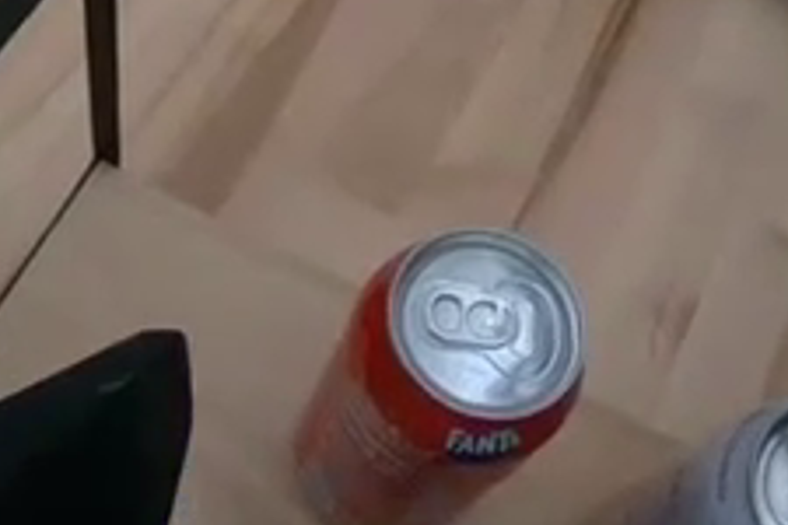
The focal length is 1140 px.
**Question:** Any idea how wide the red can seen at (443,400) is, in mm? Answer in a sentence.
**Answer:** The estimated width of the red can seen at (443,400) is 60 millimetres.

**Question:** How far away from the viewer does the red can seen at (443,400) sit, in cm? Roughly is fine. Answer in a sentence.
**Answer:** The range from the camera to the red can seen at (443,400) is 29 centimetres.

